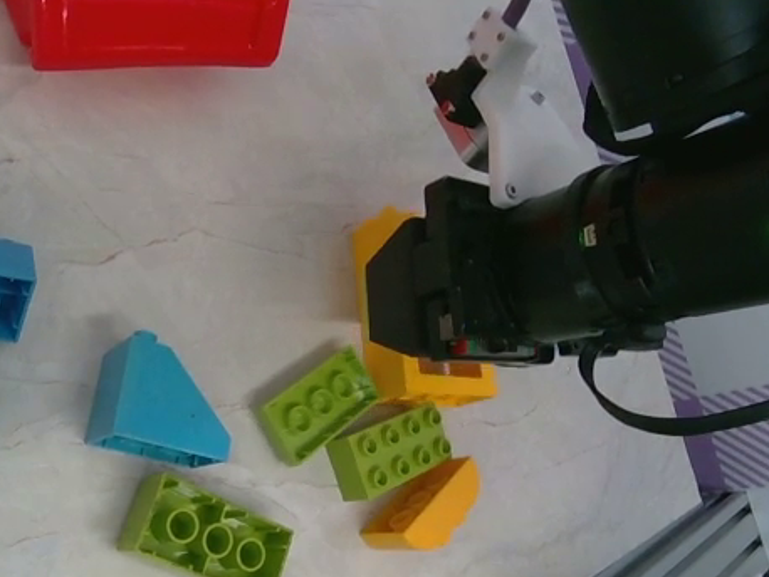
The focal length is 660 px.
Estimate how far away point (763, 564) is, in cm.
57.1
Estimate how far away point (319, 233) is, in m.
0.35
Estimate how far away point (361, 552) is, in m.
0.32
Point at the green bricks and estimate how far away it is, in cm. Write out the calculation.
Position in the image: (207, 537)
Edges: (132, 504), (283, 566)
Size in pixels = sqrt((283 - 132)^2 + (566 - 504)^2) = 163 px
Physical size: about 6.7 cm
Distance from the camera = focal length * physical size / size in pixels = 660 * 6.7 / 163 = 27.1 cm
